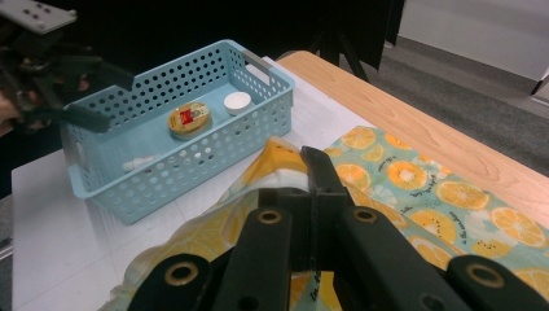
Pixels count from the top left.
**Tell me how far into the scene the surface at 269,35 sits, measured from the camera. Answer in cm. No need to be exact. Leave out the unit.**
139

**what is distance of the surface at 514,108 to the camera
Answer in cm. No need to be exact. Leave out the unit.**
129

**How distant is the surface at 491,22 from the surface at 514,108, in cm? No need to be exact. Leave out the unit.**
42

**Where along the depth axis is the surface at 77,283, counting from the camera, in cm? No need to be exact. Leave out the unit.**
32

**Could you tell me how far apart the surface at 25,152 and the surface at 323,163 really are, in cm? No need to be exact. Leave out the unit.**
108

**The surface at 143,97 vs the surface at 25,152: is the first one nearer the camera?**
Yes

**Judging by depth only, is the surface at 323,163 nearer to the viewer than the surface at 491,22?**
Yes

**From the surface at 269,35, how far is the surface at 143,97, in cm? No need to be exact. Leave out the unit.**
105

